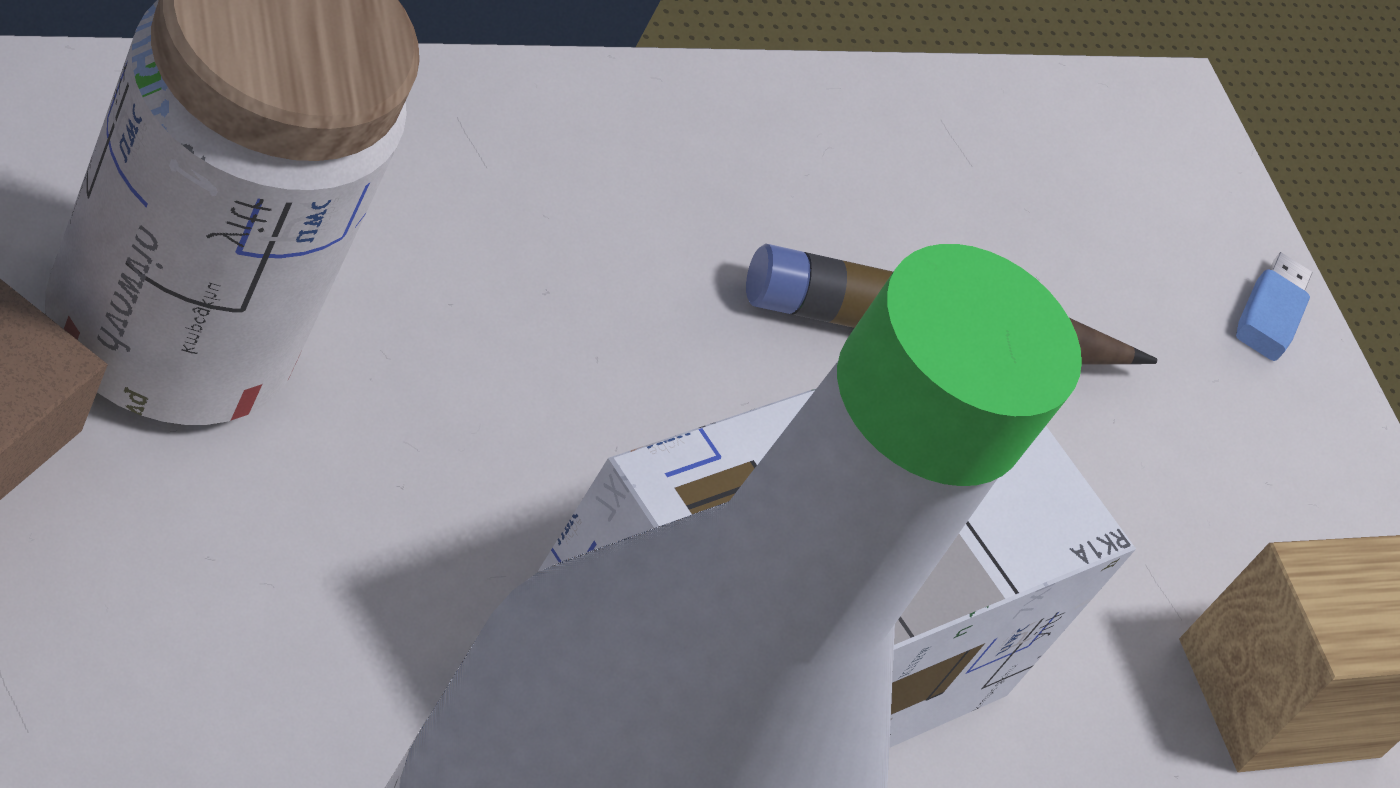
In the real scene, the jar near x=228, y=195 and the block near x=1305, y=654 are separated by 0.305 m, point to point.
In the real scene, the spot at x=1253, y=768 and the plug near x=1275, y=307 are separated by 0.169 m, point to point.
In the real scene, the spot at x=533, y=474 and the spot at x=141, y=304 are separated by 0.120 m, point to point.
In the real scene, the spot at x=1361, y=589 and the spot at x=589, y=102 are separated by 0.257 m, point to point.
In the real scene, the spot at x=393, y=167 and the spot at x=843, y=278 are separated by 0.128 m, point to point.
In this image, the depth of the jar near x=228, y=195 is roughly 0.657 m.
